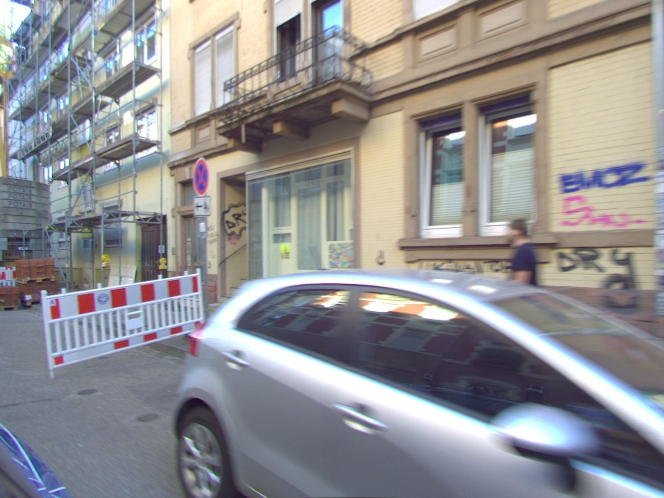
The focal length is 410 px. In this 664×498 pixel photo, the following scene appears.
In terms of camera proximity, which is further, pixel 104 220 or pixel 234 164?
pixel 104 220

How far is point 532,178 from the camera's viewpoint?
222 inches

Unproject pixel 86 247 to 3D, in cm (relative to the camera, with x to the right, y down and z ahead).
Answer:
(-1044, -4, 1822)

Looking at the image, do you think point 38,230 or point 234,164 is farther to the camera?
point 38,230

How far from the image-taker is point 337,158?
25.1 ft

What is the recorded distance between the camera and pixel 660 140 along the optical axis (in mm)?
4346

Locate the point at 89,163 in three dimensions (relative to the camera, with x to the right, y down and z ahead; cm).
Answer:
(-839, -289, 1479)

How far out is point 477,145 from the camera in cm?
581

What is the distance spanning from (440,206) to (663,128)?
9.81 ft

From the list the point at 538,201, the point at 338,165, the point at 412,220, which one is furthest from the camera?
the point at 338,165

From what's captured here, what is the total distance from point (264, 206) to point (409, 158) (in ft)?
16.7

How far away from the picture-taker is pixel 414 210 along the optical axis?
6.45 m

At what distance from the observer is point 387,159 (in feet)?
22.4

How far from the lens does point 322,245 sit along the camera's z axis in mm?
9097

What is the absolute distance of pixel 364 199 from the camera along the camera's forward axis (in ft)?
23.5

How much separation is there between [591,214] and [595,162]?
60cm

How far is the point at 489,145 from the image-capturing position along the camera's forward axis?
599 centimetres

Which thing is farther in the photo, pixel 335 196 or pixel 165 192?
pixel 165 192

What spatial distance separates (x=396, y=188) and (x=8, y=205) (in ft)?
54.5

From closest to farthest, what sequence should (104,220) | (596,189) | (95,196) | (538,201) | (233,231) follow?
(596,189), (538,201), (233,231), (104,220), (95,196)

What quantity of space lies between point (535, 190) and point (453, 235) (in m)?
1.27

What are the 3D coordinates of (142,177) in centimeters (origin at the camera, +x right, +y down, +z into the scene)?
(-603, -221, 1352)

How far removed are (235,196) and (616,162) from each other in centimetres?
837
